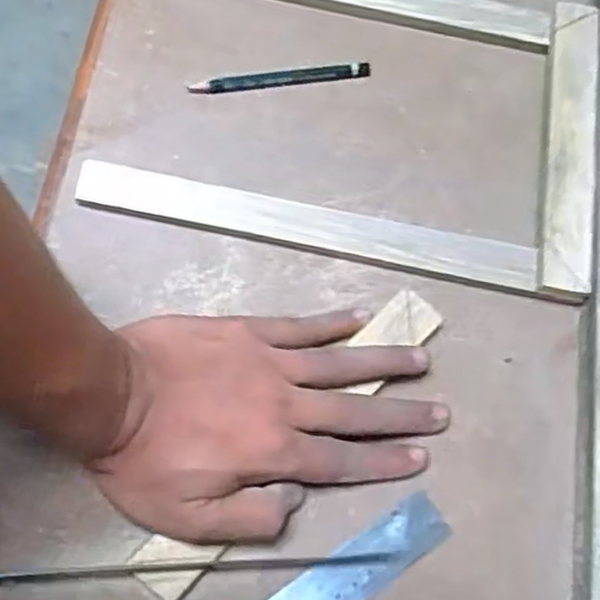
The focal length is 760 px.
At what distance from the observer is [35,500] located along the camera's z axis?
1.221ft

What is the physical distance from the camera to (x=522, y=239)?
1.463ft

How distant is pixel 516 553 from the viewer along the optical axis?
0.40 m

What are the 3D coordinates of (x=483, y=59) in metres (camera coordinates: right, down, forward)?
(0.119, -0.157, 0.499)

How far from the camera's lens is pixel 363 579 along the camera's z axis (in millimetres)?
383

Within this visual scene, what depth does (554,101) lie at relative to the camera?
1.577 feet

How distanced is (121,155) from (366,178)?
0.474ft

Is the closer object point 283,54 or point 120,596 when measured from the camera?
point 120,596

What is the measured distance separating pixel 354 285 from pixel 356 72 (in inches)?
5.52

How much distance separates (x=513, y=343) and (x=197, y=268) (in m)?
0.18

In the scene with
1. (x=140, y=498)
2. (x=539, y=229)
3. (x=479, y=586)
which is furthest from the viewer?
(x=539, y=229)

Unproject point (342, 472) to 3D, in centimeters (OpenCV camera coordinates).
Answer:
(2.1, 8.7, 37.9)

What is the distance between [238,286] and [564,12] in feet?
0.93

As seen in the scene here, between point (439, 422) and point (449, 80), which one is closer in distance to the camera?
point (439, 422)

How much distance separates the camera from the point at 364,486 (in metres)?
0.40

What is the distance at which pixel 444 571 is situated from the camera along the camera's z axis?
39.1 centimetres

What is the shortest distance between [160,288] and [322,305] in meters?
0.09

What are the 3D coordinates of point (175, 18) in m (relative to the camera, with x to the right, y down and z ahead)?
(-0.079, -0.177, 0.477)

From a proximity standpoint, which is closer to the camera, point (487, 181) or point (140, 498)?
point (140, 498)

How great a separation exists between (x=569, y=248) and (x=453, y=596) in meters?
0.20

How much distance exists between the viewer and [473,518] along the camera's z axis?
1.322ft

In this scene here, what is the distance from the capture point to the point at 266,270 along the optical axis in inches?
16.84

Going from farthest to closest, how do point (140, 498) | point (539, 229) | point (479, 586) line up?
1. point (539, 229)
2. point (479, 586)
3. point (140, 498)
